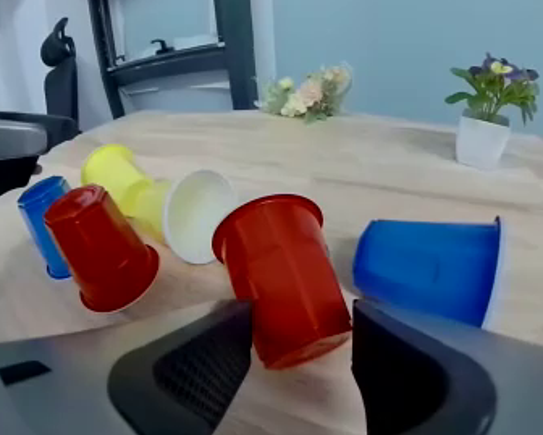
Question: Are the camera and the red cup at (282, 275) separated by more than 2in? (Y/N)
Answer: Y.

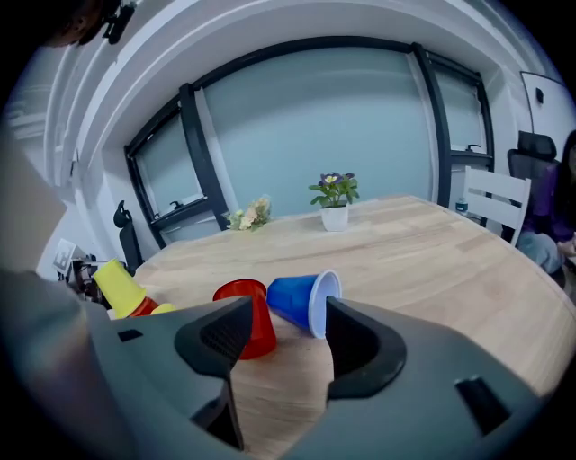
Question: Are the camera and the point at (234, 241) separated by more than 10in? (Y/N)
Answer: Y.

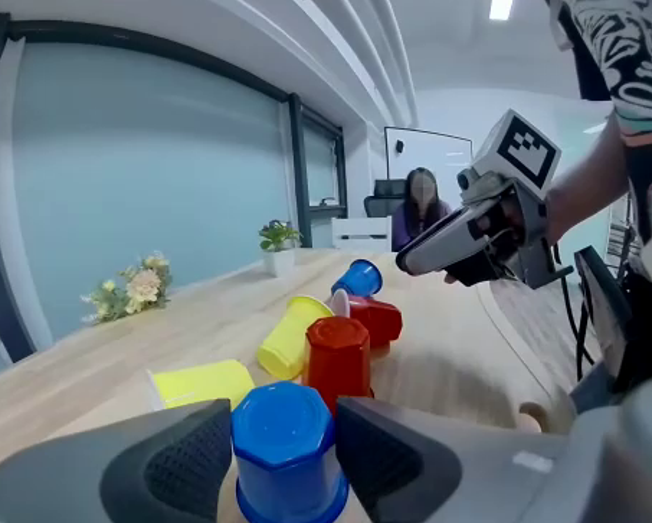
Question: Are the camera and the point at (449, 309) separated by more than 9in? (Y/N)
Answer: Y.

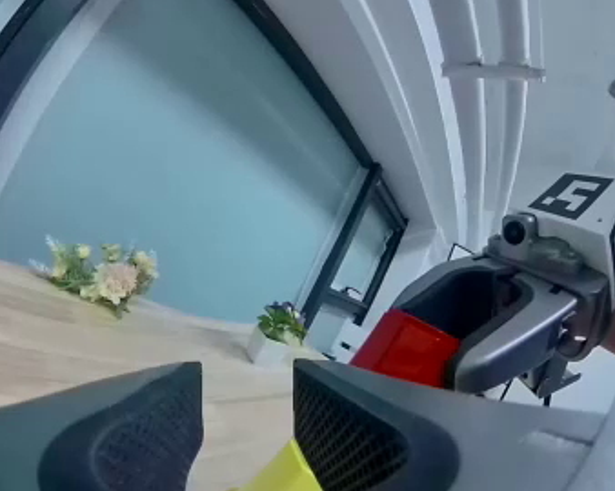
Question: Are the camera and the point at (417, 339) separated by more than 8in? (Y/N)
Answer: N.

